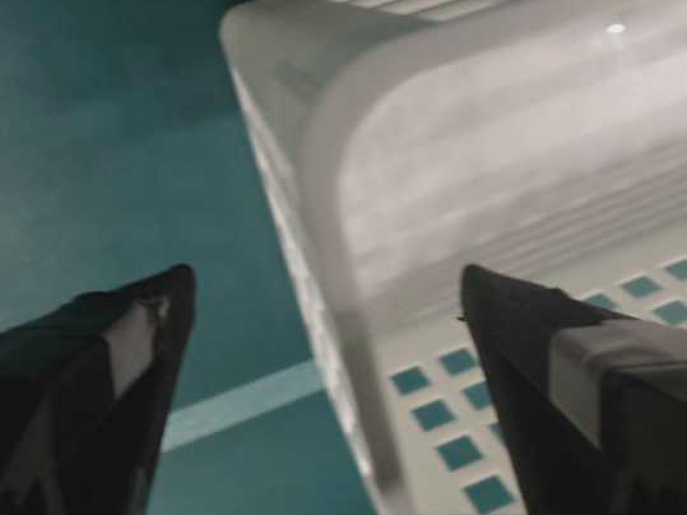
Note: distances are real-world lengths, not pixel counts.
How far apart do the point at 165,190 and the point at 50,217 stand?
29 millimetres

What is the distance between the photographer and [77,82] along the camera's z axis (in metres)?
0.189

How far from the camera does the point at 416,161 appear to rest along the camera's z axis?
0.727 feet

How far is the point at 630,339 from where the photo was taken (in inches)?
4.25

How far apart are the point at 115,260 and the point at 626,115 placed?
0.497ft

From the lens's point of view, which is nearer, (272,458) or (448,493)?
(448,493)

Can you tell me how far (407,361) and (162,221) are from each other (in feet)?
0.266

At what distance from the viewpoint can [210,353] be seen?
0.232 metres

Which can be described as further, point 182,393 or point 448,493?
point 182,393

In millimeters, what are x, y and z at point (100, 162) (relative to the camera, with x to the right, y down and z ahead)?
(-60, -23, 199)

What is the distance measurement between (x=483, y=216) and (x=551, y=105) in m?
0.037

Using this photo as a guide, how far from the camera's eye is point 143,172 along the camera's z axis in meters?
0.203

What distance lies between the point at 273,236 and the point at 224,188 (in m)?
0.020

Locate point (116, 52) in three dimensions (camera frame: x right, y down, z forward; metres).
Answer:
(-0.053, -0.048, 0.189)

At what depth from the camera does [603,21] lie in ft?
0.725

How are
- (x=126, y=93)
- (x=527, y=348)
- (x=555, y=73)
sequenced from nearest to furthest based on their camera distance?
(x=527, y=348), (x=126, y=93), (x=555, y=73)

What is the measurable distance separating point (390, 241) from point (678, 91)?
3.86 inches

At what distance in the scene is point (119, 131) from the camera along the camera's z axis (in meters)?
0.197

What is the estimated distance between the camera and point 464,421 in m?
0.214

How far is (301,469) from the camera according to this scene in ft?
0.857

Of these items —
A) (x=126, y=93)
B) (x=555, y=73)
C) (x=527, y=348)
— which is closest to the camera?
(x=527, y=348)

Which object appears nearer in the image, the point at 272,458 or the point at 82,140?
the point at 82,140

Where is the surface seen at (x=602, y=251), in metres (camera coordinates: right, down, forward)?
(0.082, -0.002, 0.258)
